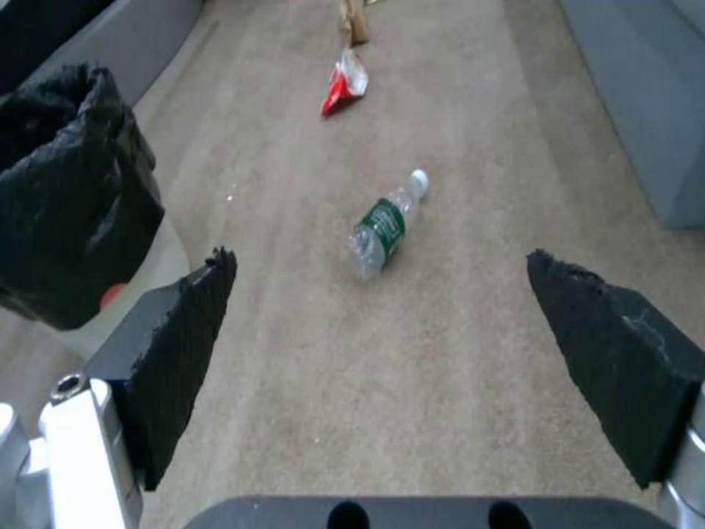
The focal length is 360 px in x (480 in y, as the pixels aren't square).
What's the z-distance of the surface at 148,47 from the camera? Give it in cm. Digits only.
115.9

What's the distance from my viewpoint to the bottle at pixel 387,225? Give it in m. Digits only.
0.523

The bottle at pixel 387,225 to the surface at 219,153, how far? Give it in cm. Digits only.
51.6

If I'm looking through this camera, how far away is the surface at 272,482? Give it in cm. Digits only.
42.8

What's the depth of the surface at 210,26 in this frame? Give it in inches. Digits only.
52.9

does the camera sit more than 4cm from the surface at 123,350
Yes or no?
yes

